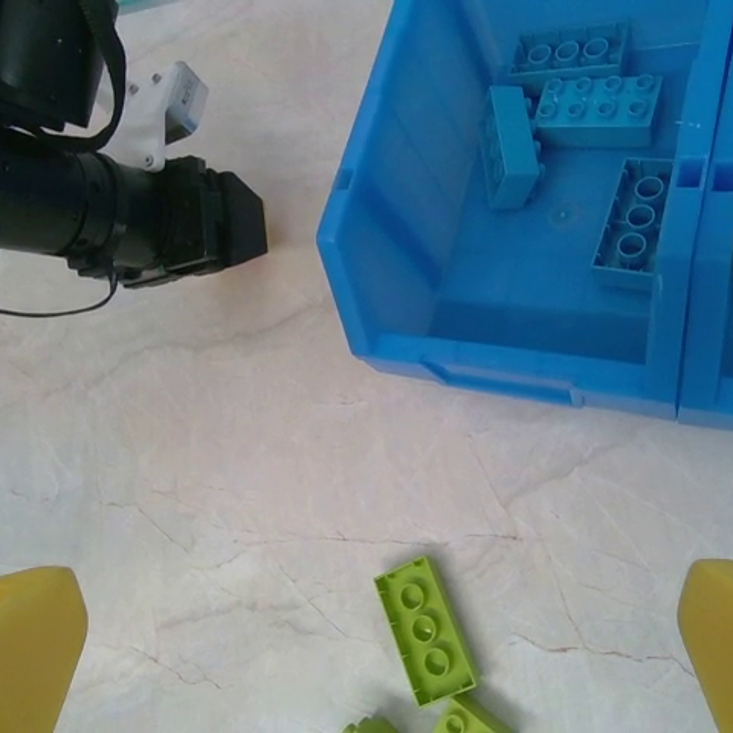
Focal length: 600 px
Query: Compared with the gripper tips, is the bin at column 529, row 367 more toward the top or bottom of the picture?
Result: Top.
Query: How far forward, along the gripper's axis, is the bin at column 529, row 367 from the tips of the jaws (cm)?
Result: 17.1 centimetres.
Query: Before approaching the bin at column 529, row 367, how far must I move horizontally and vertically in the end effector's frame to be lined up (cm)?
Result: Right: 6.8 centimetres, down: 4.4 centimetres.
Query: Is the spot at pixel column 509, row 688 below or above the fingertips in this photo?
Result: Below.
